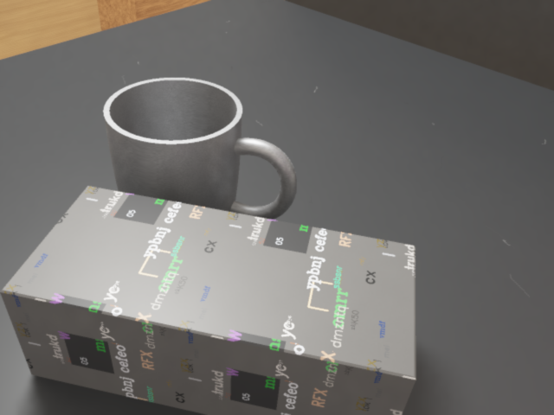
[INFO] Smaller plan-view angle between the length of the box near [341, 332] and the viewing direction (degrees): 82°
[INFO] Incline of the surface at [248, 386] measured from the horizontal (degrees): 90°
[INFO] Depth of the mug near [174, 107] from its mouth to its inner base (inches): 3.2 inches
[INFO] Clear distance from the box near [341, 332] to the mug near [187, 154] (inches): 0.6 inches
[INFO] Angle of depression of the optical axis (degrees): 39°
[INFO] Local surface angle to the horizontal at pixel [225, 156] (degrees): 89°
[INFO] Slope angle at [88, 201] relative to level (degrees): 0°
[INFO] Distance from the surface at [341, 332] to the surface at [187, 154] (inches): 5.0 inches
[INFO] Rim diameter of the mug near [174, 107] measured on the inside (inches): 2.9 inches
